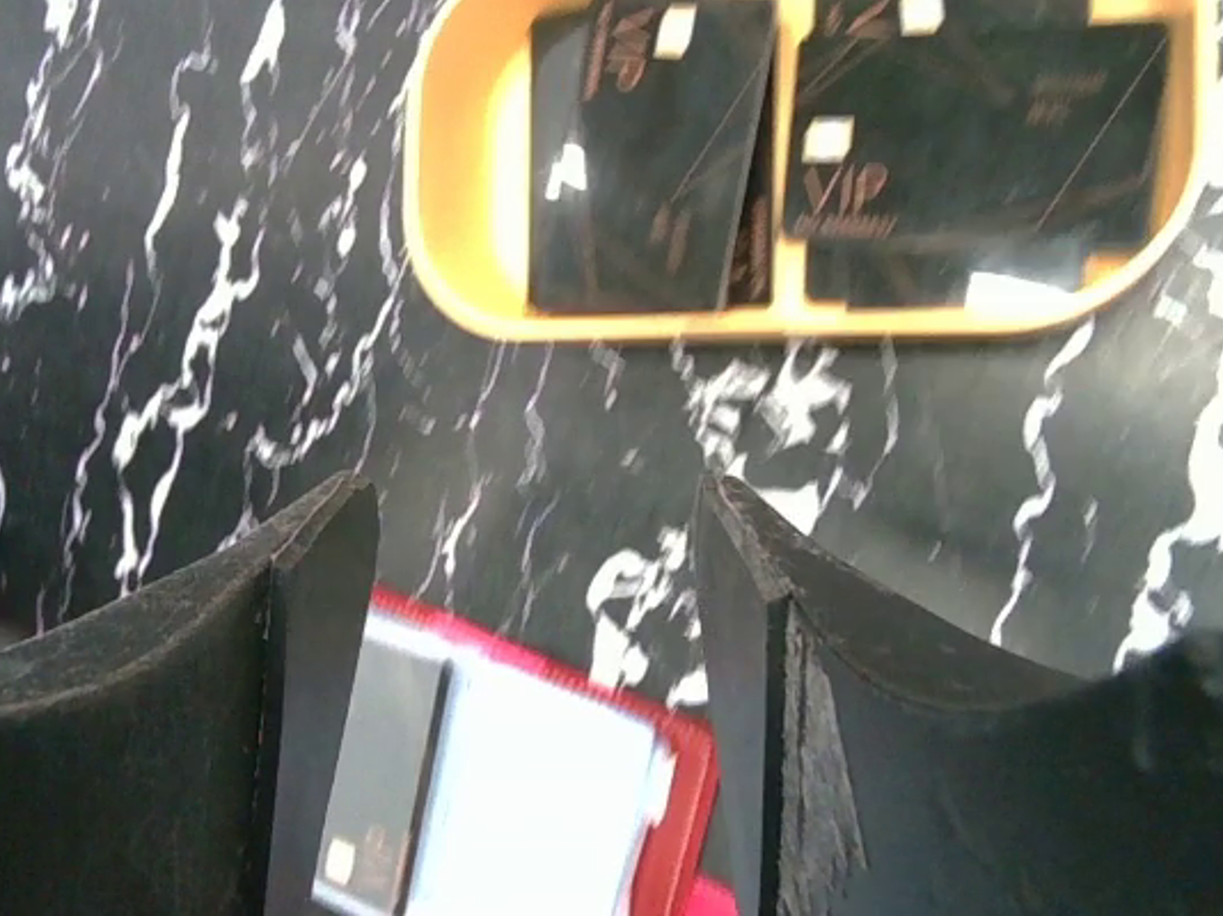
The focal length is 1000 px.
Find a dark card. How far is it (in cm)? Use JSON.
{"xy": [974, 138], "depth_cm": 23.9}
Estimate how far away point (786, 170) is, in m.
0.258
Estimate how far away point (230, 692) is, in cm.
8.4
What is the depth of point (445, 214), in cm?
27.8
